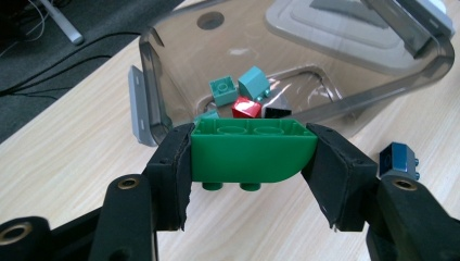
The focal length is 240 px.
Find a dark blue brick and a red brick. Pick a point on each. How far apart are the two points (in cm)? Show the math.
Dark blue brick: at (399, 160), depth ≈ 23.9 cm
Red brick: at (246, 107), depth ≈ 28.5 cm
Gap across the image ≈ 16.4 cm
Depth gap = 28.5 - 23.9 = 4.6 cm
Distance = √(gap across the image² + depth gap²) = √(16.4² + 4.6²) = 17.0 cm
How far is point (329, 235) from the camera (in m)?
0.24
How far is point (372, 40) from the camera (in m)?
0.26
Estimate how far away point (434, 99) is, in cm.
29.8
